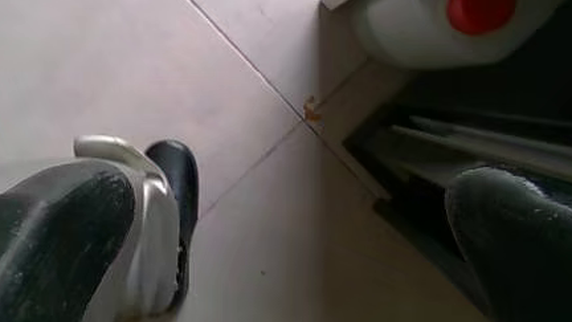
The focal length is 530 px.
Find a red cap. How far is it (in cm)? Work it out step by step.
Position in the image: (486, 1)
Endpoints: (446, 4), (515, 4)
Size in the image = 515 - 446 = 69 px
Actual size: about 4.7 cm
Distance from the camera = focal length * actual size / size in the image = 530 * 4.7 / 69 = 36.1 cm
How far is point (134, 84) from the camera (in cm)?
61.4
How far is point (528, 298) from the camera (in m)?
0.080
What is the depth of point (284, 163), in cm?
63.0
